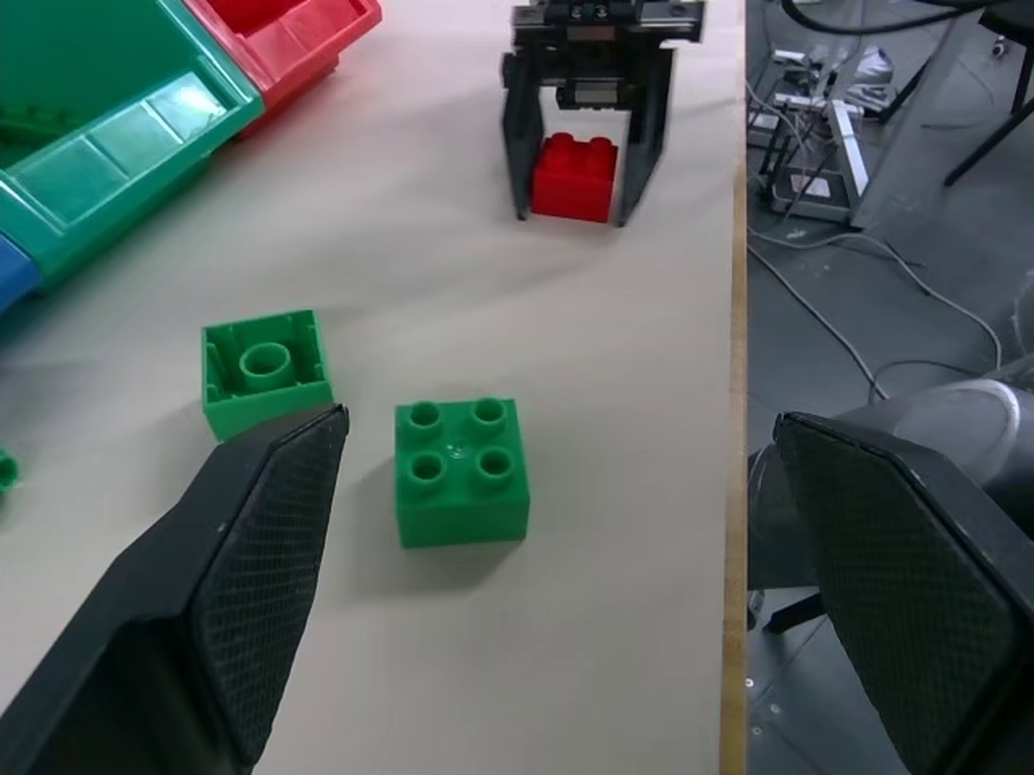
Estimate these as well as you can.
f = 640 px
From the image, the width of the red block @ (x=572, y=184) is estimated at 31 mm.
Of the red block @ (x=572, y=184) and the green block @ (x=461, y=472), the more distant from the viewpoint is the red block.
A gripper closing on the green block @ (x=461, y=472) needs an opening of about 31 mm.
